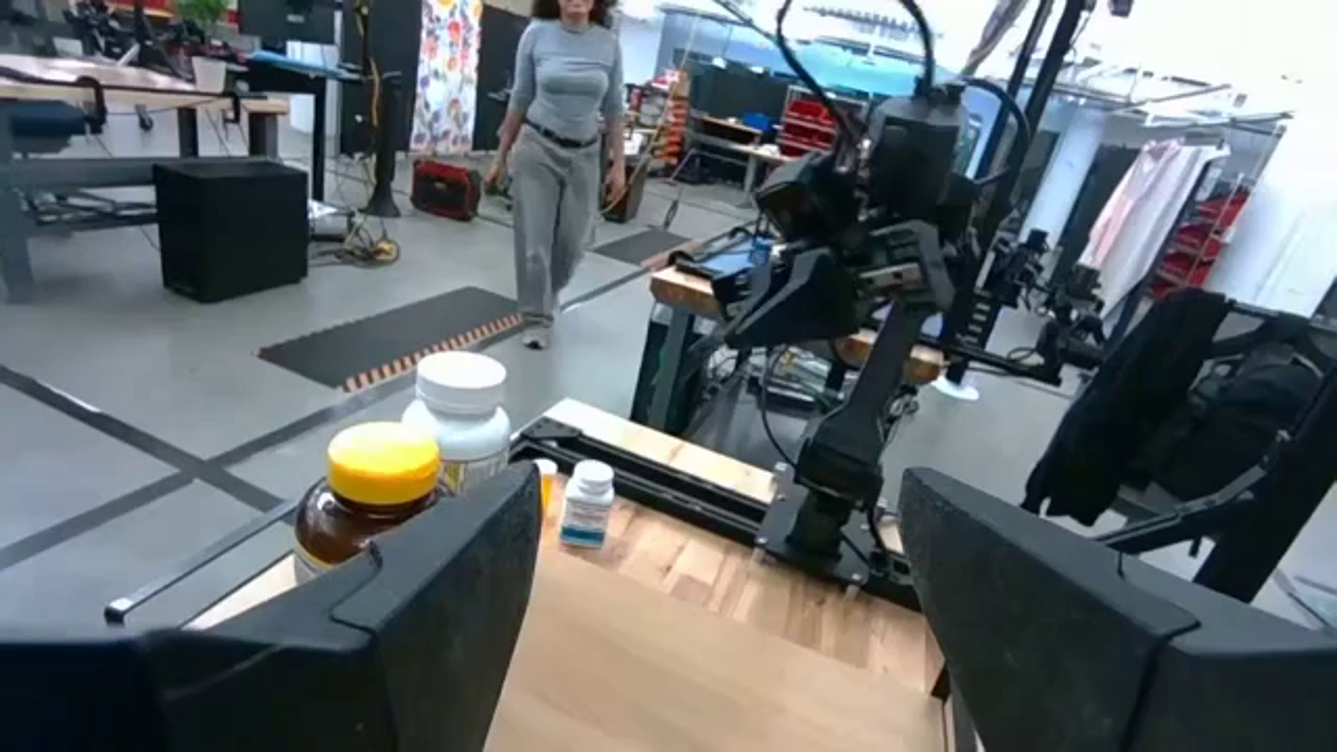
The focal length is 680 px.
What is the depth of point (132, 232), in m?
3.59
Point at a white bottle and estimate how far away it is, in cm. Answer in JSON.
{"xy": [456, 410], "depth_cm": 39.1}
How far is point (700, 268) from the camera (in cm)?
198.6
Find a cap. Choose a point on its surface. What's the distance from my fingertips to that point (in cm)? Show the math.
Where the fingertips would meet: at (735, 499), depth ~ 11.0 cm
Cap: at (383, 456), depth ~ 29.9 cm
Ahead = object depth - fingertip depth = 29.9 - 11.0 = 18.9 cm
Right of the fingertips ~ -13.8 cm
Down from the fingertips ~ 1.4 cm
Total distance = sqrt(ahead**2 + right**2 + down**2) = sqrt(18.9**2 + (-13.8)**2 + 1.4**2) = 23.4 cm
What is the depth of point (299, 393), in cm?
252.9
